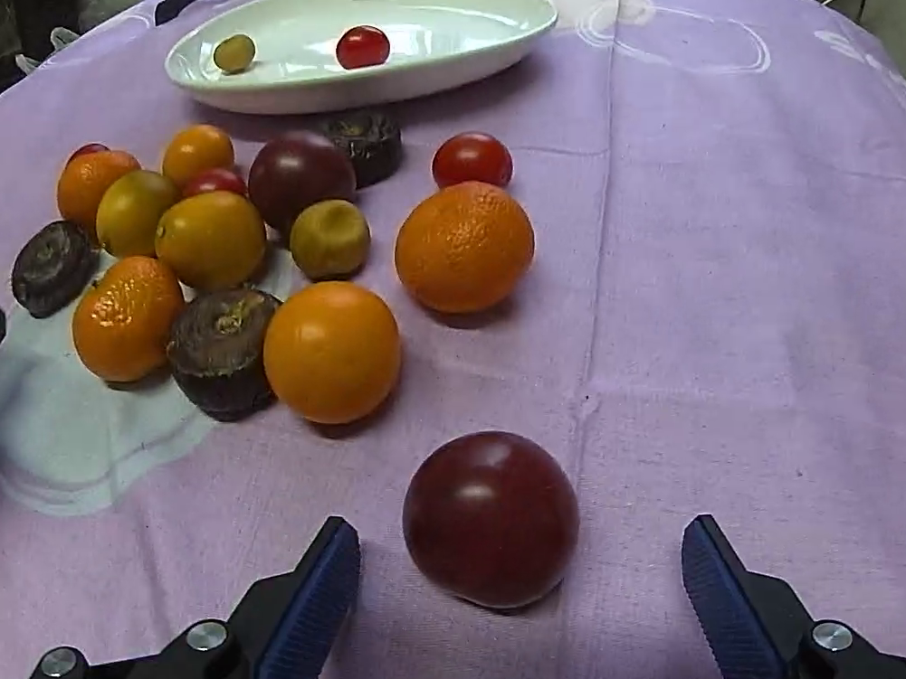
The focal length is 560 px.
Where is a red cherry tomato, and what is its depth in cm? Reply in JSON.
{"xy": [472, 155], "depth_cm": 20.1}
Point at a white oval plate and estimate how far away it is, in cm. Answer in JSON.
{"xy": [452, 28], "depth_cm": 33.3}
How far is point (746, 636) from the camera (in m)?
0.080
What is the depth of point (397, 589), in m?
0.124
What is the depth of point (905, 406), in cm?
15.8
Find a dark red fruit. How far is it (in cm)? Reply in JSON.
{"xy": [491, 513], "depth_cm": 10.5}
